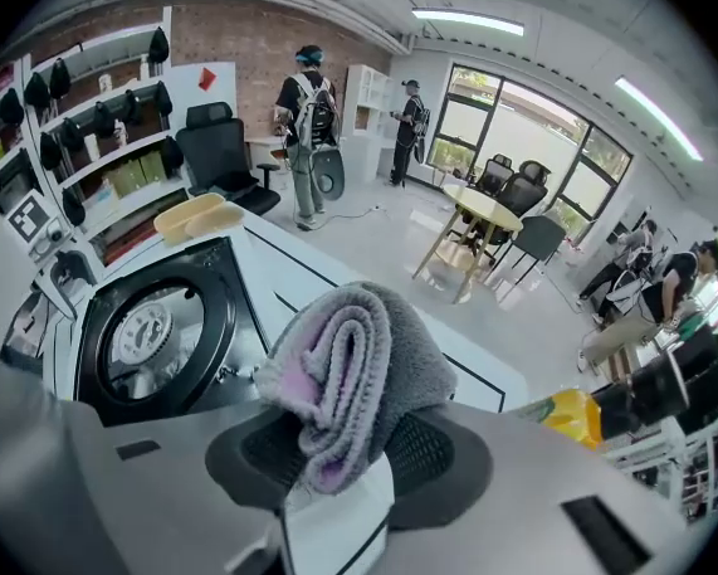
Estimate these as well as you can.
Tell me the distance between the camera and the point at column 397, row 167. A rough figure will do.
Roughly 3.2 m.
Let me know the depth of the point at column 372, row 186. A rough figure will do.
3.0 m, roughly.
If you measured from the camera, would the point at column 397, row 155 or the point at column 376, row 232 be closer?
Pretty sure it's the point at column 376, row 232.
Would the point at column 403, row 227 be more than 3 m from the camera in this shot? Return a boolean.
false
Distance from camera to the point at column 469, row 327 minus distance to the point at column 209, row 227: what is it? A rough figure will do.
By about 1.1 m.
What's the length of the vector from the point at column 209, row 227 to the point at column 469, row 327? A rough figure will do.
Roughly 1.6 m in a straight line.
